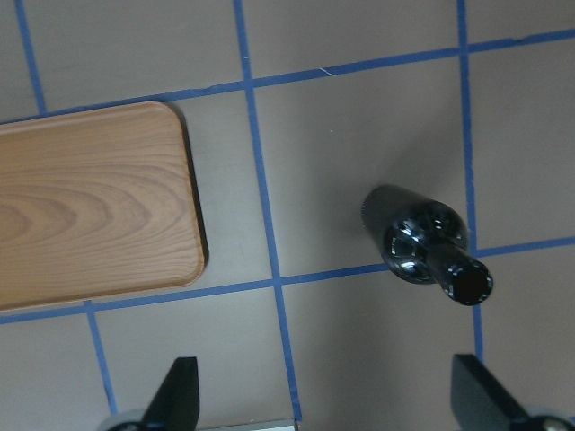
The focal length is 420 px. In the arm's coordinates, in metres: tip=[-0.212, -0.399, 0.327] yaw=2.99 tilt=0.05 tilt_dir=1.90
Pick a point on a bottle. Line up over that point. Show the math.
Bottle: pixel (420, 235)
Going straight down, the gripper lands at: (295, 218)
Offset right in the image: about 0.094 m
Offset up in the image: about 0.012 m, ignoring height (the point only appears below the landing spot because of the viewpoint)
Image right, in the arm's axes = (cos(yaw), sin(yaw)) = (cos(2.99), sin(2.99)) = (-0.989, 0.151)
Image up, in the arm's axes = (-sin(yaw), cos(yaw)) = (-0.151, -0.989)
Move = offset right * image right + offset up * image up = 0.094 * (-0.989, 0.151) + 0.012 * (-0.151, -0.989) = (-0.095, 0.002) m
Target = tip + move = (-0.212, -0.399) + (-0.095, 0.002) = (-0.307, -0.397) m
Distance to move = sqrt((-0.095)^2 + 0.002^2) = 0.095 m
Lined up before the move (within 0.02 m)? 0.095 >= 0.02, so no
